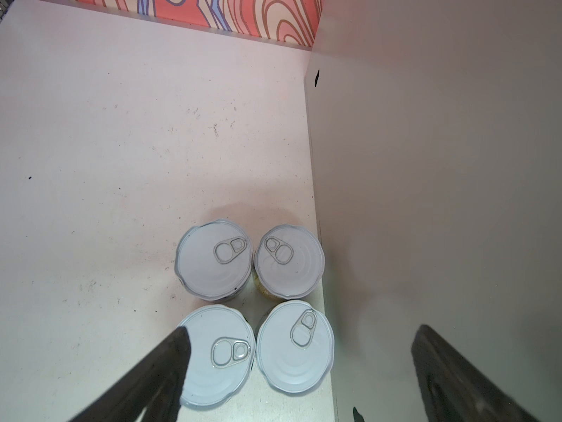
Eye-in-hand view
Which is closer to where the photo was taken from, the spot at pixel column 513, row 383 or the spot at pixel column 128, row 41?
The spot at pixel column 513, row 383 sits closer.

Using depth, how far is the spot at pixel column 518, row 337 from the spot at pixel column 164, row 33, in centimeters?
About 56 cm, straight-line.

closer one? the spot at pixel column 164, row 33 / the spot at pixel column 518, row 337
The spot at pixel column 518, row 337 is nearer the lens.

So which is further, the spot at pixel column 141, row 213 or the spot at pixel column 274, row 341?
The spot at pixel column 141, row 213 is further away.

Give me the direct distance from the spot at pixel column 513, row 383 to the spot at pixel column 305, row 116. (Unit: centimeters)
About 39 cm.

Tell me how far into the scene the spot at pixel column 305, row 116 sits, measured from the camera. (Unit: centimeters)
41 cm from the camera.

